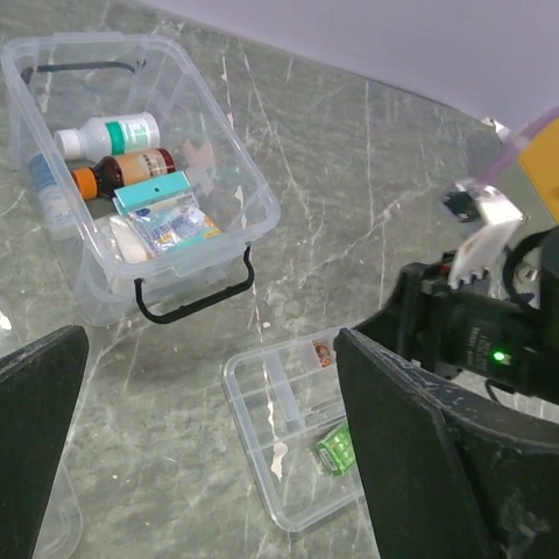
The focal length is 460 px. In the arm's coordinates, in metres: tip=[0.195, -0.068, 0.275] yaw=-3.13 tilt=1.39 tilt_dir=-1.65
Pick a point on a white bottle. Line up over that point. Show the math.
White bottle: pixel (104, 136)
Where the gripper would land: (91, 449)
Error right in the picture ≈ -0.040 m (measured in the arm's xy plane; from this camera angle, the point appears right of the landing spot)
Error up in the picture ≈ 0.281 m
Picture right, in the arm's axes = (cos(yaw), sin(yaw)) = (cos(-3.13), sin(-3.13)) = (-1.000, -0.012)
Picture up, in the arm's axes = (-sin(yaw), cos(yaw)) = (0.012, -1.000)
Move = error right * picture right + error up * picture up = -0.040 * (-1.000, -0.012) + 0.281 * (0.012, -1.000) = (0.043, -0.281) m
Target = tip + move = (0.195, -0.068) + (0.043, -0.281) = (0.238, -0.349) m
Distance to move = sqrt(0.043^2 + (-0.281)^2) = 0.284 m
Lined up before moving (within 0.02 m)? 0.284 >= 0.02, so no
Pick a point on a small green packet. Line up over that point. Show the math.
Small green packet: pixel (334, 448)
Where the gripper would land: (91, 449)
Error right in the picture ≈ 0.219 m
Error up in the picture ≈ 0.013 m
Picture right, in the arm's axes = (cos(yaw), sin(yaw)) = (cos(-3.13), sin(-3.13)) = (-1.000, -0.012)
Picture up, in the arm's axes = (-sin(yaw), cos(yaw)) = (0.012, -1.000)
Move = error right * picture right + error up * picture up = 0.219 * (-1.000, -0.012) + 0.013 * (0.012, -1.000) = (-0.219, -0.016) m
Target = tip + move = (0.195, -0.068) + (-0.219, -0.016) = (-0.024, -0.084) m
Distance to move = sqrt((-0.219)^2 + (-0.016)^2) = 0.220 m
Lined up before moving (within 0.02 m)? 0.220 >= 0.02, so no
